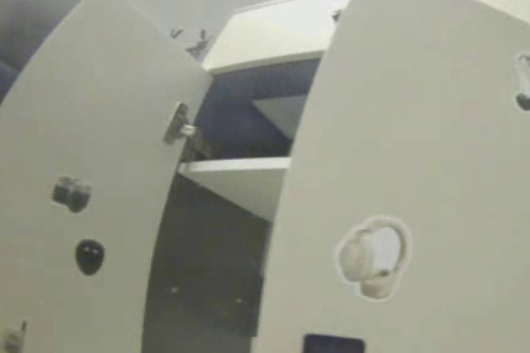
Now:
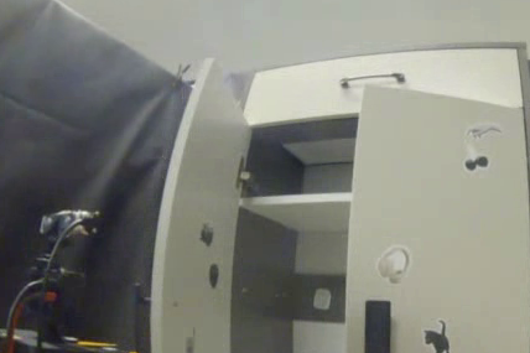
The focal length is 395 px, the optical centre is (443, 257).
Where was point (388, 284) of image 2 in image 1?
[358, 296]
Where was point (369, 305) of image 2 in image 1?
[314, 337]
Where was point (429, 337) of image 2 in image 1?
out of view
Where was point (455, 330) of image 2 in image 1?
out of view
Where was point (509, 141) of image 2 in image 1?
out of view
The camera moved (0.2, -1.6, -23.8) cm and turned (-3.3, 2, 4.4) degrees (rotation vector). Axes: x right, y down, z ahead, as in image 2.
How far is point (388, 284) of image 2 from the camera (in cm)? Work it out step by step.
Match in image 1: (358, 296)
Lens distortion: too large to triangulate
Depth by eye ≈ 49.8 cm
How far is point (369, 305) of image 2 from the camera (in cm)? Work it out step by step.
Match in image 1: (314, 337)
Lens distortion: too large to triangulate
Depth by eye ≈ 48.8 cm
